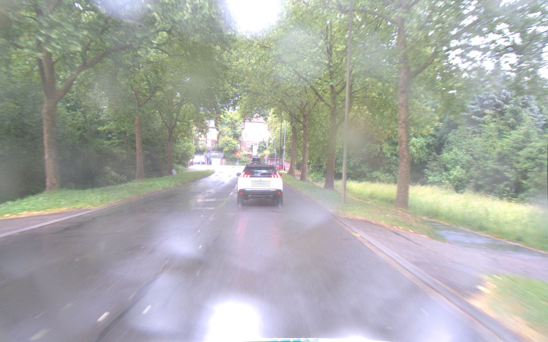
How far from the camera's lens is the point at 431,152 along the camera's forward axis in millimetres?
62498

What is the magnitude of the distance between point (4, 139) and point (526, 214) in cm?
2795

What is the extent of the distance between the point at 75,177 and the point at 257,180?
31.7 m

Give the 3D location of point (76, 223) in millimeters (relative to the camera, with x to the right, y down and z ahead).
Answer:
(-5110, 1317, 11639)

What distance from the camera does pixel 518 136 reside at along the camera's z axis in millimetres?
38721

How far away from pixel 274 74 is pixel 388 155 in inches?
1365

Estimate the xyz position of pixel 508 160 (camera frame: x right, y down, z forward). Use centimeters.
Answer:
(1887, -58, 3784)

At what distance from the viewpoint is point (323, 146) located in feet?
195

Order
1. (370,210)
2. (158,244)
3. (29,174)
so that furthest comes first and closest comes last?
(29,174) → (370,210) → (158,244)

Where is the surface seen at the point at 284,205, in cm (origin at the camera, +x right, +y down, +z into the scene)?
(24, 131, 1698)

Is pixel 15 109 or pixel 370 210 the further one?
pixel 15 109

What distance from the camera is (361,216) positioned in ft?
46.3

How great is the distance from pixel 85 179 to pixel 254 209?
98.9ft

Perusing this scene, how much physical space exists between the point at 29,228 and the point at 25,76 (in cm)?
1804

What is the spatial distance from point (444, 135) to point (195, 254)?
187 ft

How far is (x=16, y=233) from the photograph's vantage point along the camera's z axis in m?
9.75

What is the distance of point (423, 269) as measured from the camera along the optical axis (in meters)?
6.97

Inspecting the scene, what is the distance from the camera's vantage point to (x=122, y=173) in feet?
172

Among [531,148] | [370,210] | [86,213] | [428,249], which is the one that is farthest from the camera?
[531,148]

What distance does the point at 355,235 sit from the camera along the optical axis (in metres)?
10.2

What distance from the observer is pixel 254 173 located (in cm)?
1694

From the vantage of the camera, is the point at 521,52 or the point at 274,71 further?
the point at 274,71

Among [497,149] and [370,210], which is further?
[497,149]
